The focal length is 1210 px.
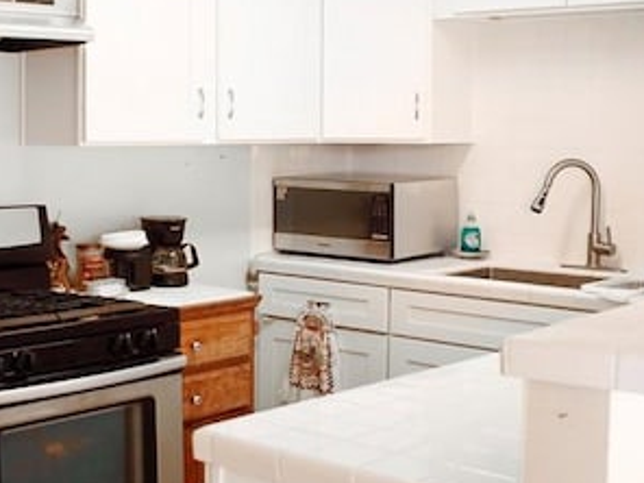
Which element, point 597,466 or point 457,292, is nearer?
point 597,466

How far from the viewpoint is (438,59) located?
14.9 ft

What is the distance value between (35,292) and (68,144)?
1.49 feet

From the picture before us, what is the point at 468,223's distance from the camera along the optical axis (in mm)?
4723

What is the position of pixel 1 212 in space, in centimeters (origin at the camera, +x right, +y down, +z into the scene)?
(-95, -9, 354)

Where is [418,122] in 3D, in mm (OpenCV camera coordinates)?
(353, -436, 4499)

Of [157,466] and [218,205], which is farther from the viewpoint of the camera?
[218,205]

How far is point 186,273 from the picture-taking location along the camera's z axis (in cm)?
405

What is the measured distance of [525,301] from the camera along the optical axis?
394 cm

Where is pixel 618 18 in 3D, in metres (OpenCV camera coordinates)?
(1.03, -0.78, 4.34)

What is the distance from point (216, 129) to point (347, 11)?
0.72 metres

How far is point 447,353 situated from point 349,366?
42 centimetres

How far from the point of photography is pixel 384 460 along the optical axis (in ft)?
5.39

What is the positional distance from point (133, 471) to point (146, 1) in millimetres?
1437

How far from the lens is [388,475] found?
5.19ft

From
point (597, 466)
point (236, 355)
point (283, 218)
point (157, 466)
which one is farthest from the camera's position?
point (283, 218)

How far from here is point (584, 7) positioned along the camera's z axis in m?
4.13

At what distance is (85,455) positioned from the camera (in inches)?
125

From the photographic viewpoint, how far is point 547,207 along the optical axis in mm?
4567

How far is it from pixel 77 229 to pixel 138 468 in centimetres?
97

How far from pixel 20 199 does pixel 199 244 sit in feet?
2.78

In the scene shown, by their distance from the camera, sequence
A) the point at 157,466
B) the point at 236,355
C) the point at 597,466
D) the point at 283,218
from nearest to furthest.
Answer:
the point at 597,466 → the point at 157,466 → the point at 236,355 → the point at 283,218
